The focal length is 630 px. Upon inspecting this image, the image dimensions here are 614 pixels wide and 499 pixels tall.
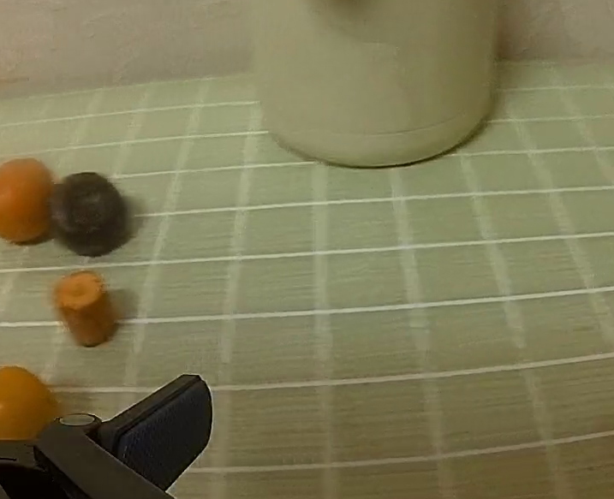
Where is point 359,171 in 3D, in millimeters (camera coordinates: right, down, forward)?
(26, -40, 327)

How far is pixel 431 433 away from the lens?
0.213 metres

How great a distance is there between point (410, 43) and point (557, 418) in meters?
0.172

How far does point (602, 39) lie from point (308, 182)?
0.840 ft

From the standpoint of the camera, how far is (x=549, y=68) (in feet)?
1.305

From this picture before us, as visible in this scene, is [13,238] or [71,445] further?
[13,238]

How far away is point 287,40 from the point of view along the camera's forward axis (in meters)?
0.292

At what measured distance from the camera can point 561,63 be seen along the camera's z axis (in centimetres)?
40.2

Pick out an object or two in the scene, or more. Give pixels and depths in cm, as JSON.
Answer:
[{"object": "fruits", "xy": [14, 199], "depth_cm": 28.9}]

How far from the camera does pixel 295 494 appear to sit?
201 mm

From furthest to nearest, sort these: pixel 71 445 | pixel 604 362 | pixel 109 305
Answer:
pixel 109 305, pixel 604 362, pixel 71 445

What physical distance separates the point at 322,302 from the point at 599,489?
0.131m

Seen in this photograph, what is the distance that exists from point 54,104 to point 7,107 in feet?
0.134

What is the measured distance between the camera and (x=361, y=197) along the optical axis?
31.0 centimetres

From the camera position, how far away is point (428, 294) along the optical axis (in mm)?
261

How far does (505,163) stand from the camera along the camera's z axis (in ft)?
1.055

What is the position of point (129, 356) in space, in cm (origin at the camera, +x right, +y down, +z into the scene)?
(-7.2, 4.3, 25.1)

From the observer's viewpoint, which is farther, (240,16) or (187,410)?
(240,16)
